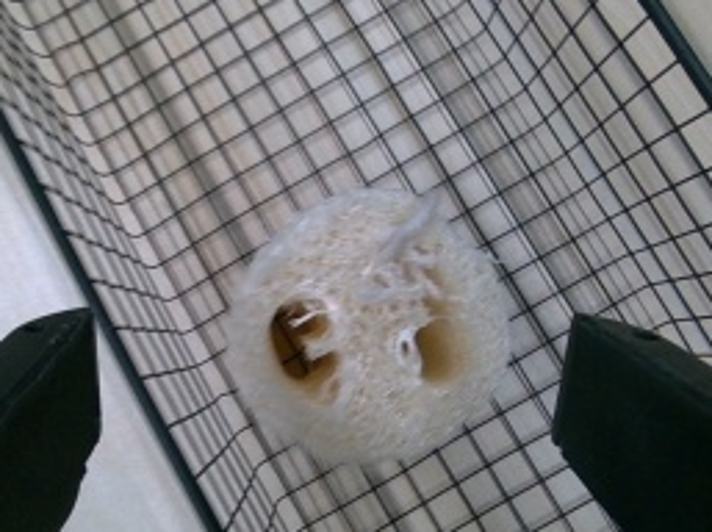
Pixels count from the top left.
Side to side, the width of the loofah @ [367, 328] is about 0.063 m.
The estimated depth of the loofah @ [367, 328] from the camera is 0.133 m.
